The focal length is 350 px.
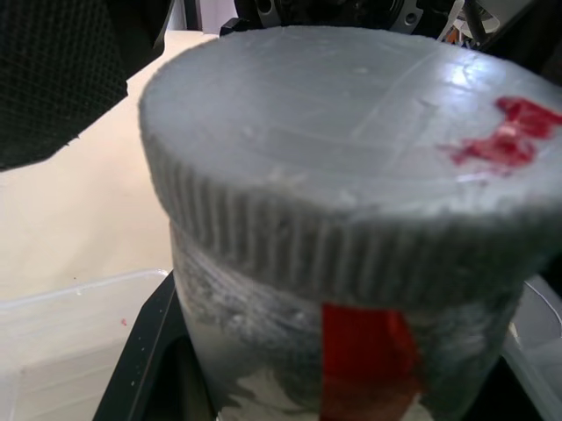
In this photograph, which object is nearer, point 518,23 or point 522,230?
point 522,230

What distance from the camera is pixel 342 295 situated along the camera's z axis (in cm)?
5.2

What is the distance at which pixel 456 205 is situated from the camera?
4.5 cm

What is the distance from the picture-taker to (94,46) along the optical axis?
5.9cm

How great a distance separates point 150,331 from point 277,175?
40mm

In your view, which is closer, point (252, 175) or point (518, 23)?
point (252, 175)

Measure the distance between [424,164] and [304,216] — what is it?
0.064 ft

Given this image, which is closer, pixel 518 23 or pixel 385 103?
pixel 385 103

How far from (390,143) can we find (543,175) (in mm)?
22

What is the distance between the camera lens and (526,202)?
4.6 centimetres

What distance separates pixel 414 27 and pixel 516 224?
0.342 feet

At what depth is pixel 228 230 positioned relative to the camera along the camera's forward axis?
5.1 cm

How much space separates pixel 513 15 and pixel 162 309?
12.5 centimetres

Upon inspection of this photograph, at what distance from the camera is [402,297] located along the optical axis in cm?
5.1

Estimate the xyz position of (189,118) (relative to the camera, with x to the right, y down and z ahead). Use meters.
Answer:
(-0.015, -0.015, 0.057)

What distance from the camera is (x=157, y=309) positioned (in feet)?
0.23

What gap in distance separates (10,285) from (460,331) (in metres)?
0.26

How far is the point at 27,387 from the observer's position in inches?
6.73

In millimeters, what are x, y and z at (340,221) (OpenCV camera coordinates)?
(8, 1, 45)

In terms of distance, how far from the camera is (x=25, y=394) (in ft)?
0.55

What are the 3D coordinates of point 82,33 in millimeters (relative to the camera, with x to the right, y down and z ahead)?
(-33, -30, 57)
